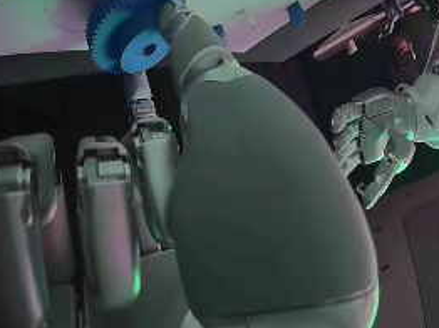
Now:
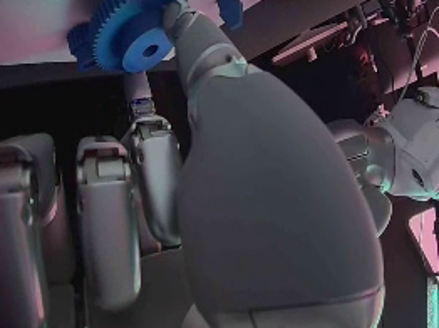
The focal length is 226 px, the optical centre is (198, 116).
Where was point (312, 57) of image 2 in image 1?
[352, 49]
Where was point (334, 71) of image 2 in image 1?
[374, 63]
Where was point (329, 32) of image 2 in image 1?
[367, 24]
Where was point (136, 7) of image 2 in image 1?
moved
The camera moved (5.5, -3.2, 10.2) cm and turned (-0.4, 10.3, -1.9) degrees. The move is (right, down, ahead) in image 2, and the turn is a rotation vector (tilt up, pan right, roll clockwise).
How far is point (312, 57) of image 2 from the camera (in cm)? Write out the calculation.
Same point in image 1: (352, 49)
Lens distortion: too large to triangulate
Depth: about 191.9 cm
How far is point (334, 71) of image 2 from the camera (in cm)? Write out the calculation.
Same point in image 1: (374, 63)
Lens distortion: too large to triangulate
Depth: about 191.7 cm
